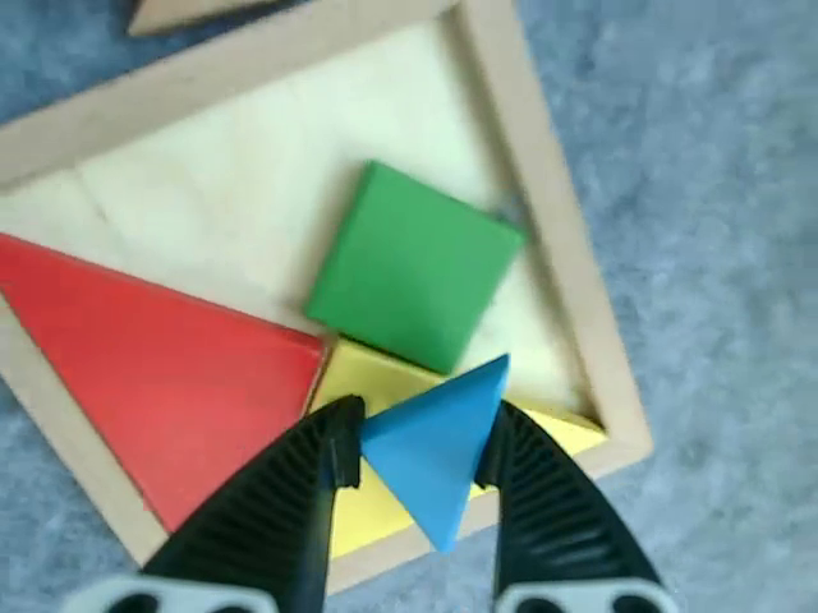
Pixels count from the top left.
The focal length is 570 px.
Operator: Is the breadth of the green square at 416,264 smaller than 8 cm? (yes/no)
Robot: Yes
